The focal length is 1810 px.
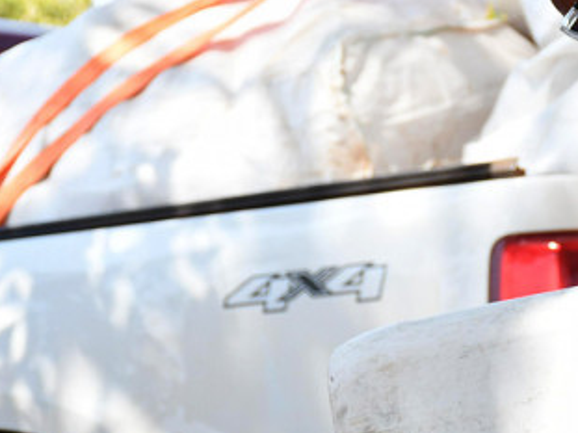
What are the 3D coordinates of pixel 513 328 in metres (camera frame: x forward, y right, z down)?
(2.45, 0.31, 0.15)

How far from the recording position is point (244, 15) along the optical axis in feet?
16.5

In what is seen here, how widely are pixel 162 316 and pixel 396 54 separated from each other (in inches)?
38.3

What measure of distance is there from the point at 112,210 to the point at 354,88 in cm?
70

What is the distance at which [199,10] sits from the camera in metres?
5.15

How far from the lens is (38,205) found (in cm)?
480

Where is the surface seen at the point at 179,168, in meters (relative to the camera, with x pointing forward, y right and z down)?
(4.63, -0.28, -0.12)

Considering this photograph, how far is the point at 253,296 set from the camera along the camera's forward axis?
163 inches

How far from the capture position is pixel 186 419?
13.9 feet

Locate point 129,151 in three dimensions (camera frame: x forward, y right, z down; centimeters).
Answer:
(474, -41, -17)

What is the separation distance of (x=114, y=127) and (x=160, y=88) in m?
0.16

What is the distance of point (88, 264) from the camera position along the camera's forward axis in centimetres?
437

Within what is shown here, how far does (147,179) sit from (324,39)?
1.92 ft

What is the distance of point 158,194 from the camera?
4629 mm

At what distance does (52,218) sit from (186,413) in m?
0.80

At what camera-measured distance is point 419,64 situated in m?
4.69

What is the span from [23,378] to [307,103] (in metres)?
0.99

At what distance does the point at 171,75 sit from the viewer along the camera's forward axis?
4.90 metres
